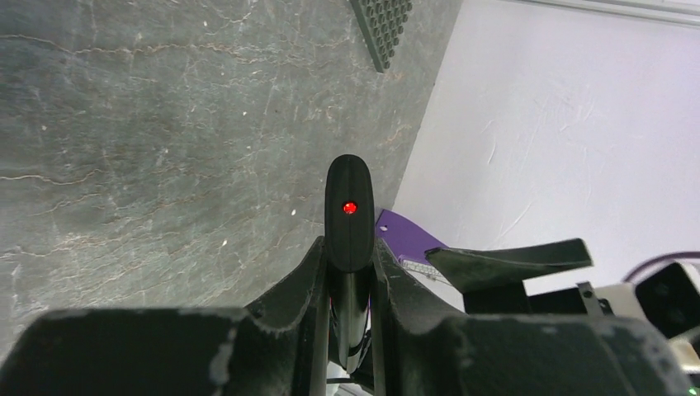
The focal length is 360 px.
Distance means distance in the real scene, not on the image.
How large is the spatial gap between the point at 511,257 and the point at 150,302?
243 millimetres

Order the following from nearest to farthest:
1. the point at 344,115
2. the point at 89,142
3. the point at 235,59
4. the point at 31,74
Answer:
the point at 31,74
the point at 89,142
the point at 235,59
the point at 344,115

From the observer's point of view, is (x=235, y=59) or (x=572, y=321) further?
(x=235, y=59)

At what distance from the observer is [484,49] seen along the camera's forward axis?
822 mm

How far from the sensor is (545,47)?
0.785 meters

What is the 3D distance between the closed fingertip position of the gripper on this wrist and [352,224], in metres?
0.045

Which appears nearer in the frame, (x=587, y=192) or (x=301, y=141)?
(x=301, y=141)

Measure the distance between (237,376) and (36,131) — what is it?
0.151m

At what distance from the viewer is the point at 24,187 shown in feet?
0.444

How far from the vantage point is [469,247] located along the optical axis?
2.654 feet

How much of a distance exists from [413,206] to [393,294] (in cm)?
77.1

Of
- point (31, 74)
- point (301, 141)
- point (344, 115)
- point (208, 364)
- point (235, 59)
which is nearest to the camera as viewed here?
point (208, 364)

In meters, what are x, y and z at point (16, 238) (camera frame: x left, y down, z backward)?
(0.133, 0.016, -0.138)

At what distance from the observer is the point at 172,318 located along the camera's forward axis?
34 millimetres

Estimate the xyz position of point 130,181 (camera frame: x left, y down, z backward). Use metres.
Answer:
(0.112, -0.009, -0.176)

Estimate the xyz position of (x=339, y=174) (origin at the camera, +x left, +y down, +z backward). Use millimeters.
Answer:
(5, -7, -109)

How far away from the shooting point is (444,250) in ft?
0.804

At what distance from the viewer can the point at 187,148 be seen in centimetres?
20.3

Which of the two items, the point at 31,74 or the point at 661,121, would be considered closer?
the point at 31,74

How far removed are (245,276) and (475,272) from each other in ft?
0.621

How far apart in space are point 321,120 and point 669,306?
11.81 inches

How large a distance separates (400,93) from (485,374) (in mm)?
568

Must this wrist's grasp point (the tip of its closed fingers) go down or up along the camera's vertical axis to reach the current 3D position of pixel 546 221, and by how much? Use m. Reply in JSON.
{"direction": "down", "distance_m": 0.031}

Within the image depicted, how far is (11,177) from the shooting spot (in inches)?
5.14

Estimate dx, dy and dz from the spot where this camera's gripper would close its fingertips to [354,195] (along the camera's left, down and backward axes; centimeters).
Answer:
(-0.2, -2.1, 4.1)

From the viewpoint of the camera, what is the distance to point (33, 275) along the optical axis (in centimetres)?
14.8

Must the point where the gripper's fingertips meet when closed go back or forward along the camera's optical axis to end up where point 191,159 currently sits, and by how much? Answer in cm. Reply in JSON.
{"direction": "forward", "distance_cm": 5.9}
